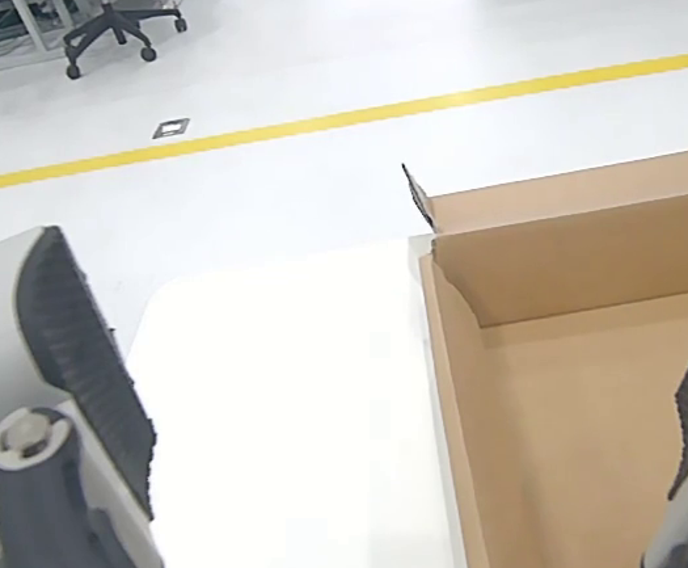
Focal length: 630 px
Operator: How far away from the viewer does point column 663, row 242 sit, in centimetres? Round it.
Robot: Roughly 37 cm.
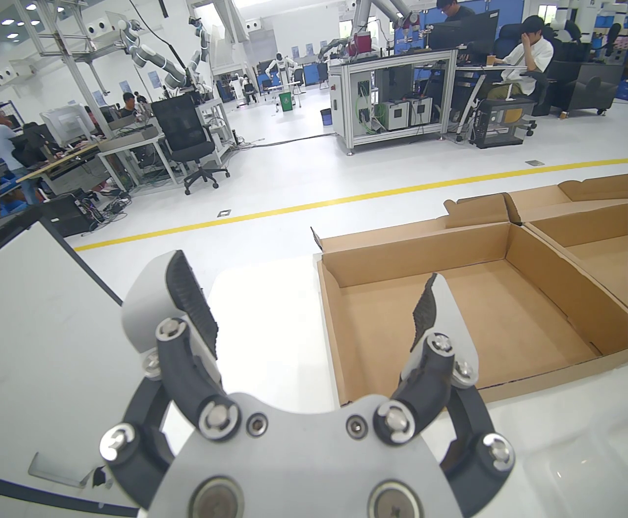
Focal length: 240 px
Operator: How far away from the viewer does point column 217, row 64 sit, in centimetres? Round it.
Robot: Roughly 400 cm.
